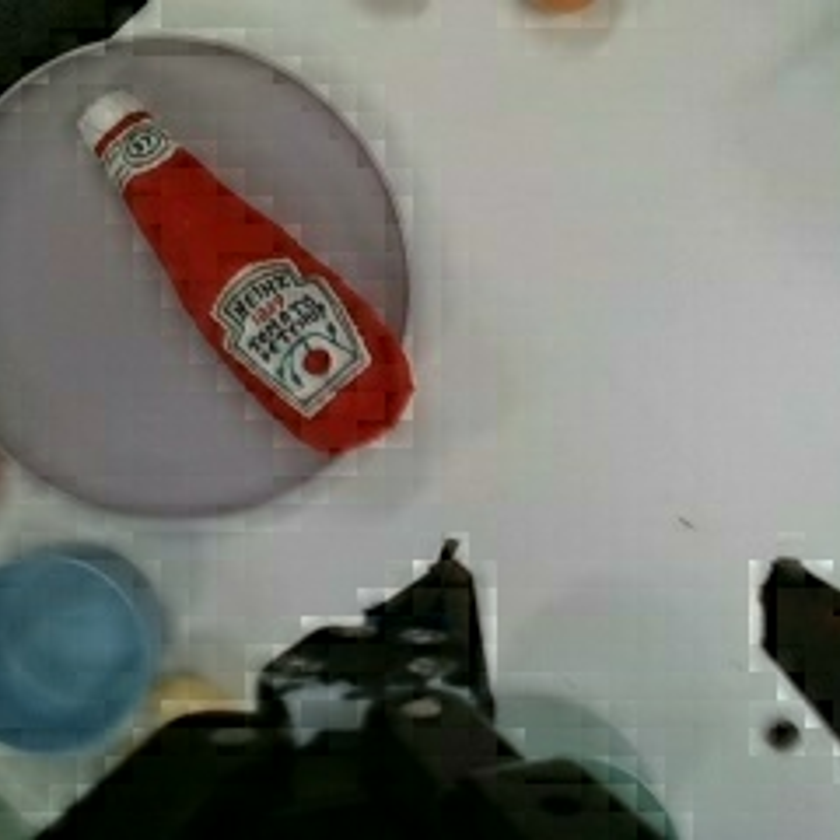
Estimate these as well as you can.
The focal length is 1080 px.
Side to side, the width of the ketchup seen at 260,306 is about 6 cm.
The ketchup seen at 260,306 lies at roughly 50 cm from the camera.
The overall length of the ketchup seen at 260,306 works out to 22 cm.
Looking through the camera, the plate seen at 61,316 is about 55 cm away.
